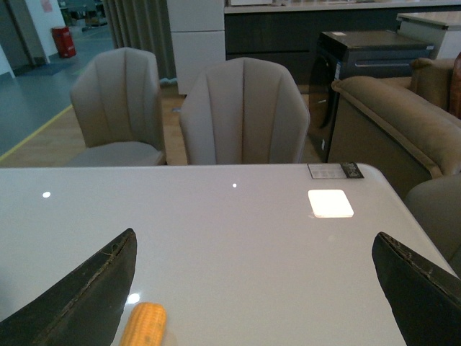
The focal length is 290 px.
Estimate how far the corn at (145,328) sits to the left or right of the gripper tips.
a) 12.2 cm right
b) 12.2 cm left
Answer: b
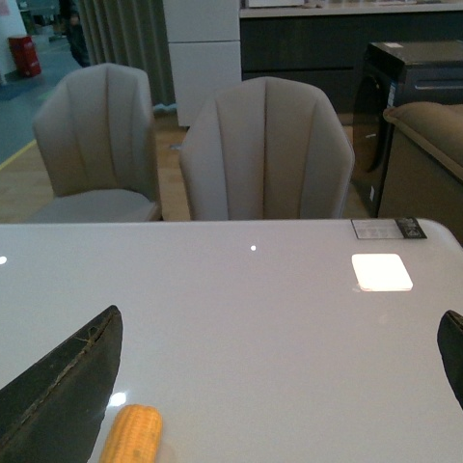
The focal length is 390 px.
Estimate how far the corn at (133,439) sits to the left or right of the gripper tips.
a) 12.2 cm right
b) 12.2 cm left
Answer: b
